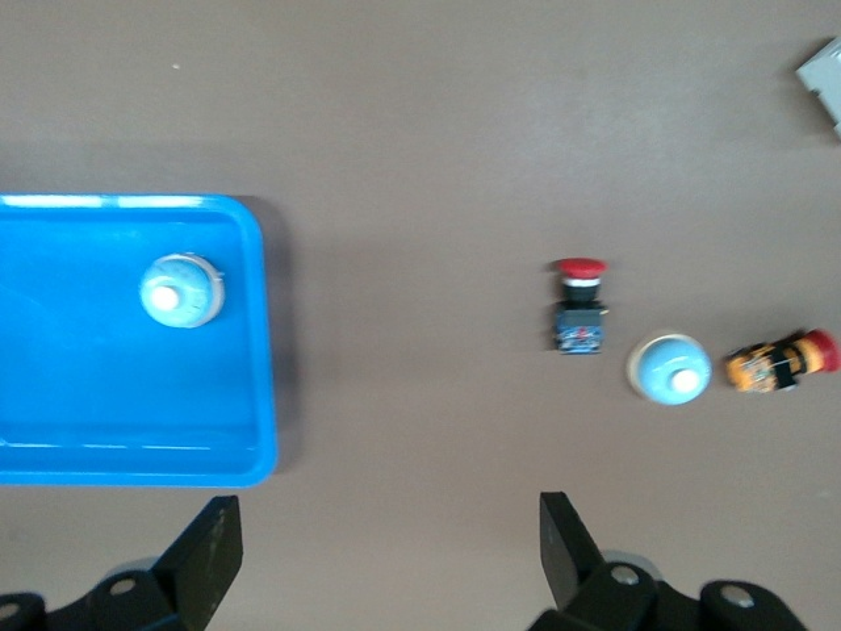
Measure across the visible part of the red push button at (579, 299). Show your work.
True span ≈ 8.1 cm
Opposite edges: (579, 258), (581, 354)
Span in pixels = √((581 − 579)² + (354 − 258)²) = 96 px
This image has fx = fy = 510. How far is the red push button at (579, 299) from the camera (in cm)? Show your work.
Depth = focal length × true span ÷ span in pixels = 510 × 8.1 ÷ 96 = 43.0 cm
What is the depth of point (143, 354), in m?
0.47
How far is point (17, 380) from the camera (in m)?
0.47
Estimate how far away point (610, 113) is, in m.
0.41
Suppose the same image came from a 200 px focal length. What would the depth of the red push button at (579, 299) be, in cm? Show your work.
Depth = focal length × true span ÷ span in pixels = 200 × 8.1 ÷ 96 = 16.9 cm
